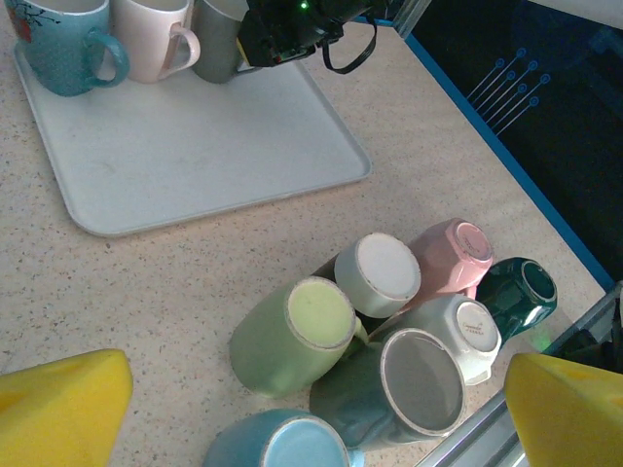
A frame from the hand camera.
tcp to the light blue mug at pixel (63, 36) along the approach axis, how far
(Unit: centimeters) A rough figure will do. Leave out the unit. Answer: 31
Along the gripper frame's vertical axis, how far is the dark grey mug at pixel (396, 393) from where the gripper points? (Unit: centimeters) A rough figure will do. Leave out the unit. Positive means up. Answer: -14
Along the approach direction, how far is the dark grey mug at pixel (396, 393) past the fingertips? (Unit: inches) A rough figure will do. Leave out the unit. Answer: 4
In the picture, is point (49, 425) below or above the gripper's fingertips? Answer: below
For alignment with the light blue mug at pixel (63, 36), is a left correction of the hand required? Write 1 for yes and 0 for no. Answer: 1
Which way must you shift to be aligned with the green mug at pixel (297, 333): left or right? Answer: left
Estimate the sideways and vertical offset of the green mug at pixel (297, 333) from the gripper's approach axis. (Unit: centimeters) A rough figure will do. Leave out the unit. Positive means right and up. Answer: (-1, -11)
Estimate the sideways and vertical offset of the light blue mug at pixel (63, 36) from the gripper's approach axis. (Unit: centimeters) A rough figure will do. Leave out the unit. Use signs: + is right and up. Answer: (-23, 8)
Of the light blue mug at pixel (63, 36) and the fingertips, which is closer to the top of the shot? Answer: the light blue mug at pixel (63, 36)
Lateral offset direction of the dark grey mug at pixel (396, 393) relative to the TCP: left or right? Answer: right
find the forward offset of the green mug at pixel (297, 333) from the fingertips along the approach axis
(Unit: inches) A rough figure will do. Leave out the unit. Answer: 5
